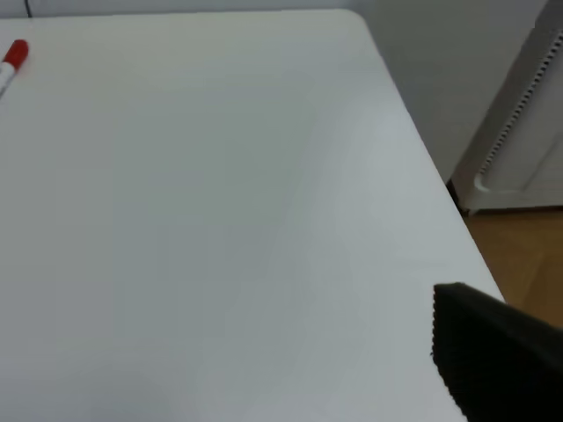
Measured from the camera, the surface at (131, 64) is 19.3 inches away.
Of the surface at (286, 136) and the surface at (380, 36), the one sitting further away is the surface at (380, 36).
The depth of the surface at (153, 244) is 13.9 inches.
